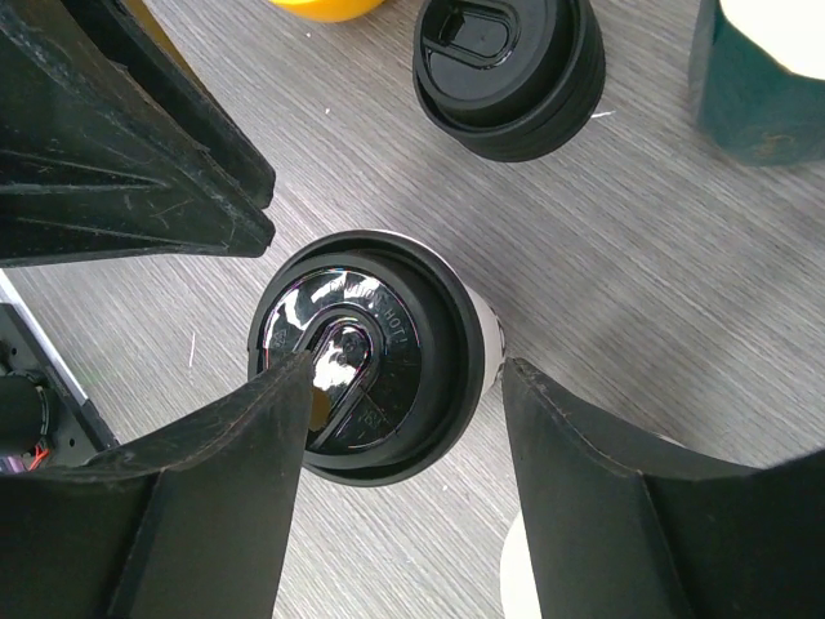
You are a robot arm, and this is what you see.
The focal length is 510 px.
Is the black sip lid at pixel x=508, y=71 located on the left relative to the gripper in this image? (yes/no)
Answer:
no
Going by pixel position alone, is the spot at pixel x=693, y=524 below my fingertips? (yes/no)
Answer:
yes
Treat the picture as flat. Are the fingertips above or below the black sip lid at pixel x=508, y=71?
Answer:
below
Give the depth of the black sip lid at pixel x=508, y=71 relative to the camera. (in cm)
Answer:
21.9
